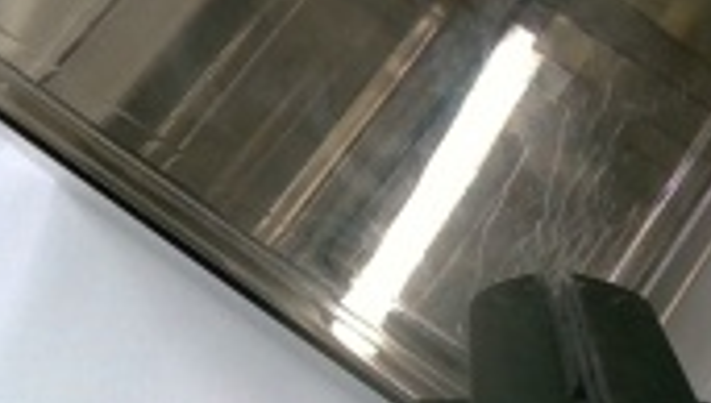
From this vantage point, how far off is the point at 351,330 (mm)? 104 mm
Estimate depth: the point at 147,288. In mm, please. 224 mm
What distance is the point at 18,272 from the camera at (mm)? 228 mm
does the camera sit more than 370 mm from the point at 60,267 no
